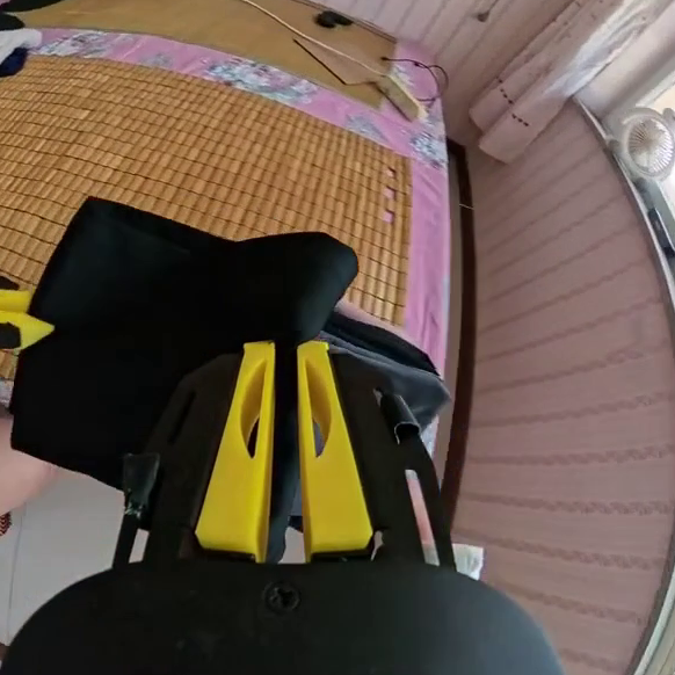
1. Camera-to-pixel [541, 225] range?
117.7 centimetres.
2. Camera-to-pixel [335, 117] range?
78.4 centimetres.
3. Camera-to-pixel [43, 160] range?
42.8 centimetres.
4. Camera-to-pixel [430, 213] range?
78.6 centimetres.
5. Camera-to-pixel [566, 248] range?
103.2 centimetres.
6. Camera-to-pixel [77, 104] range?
48.8 centimetres.
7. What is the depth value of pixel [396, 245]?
70.2 centimetres.
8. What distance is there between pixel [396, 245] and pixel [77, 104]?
83.9 centimetres.
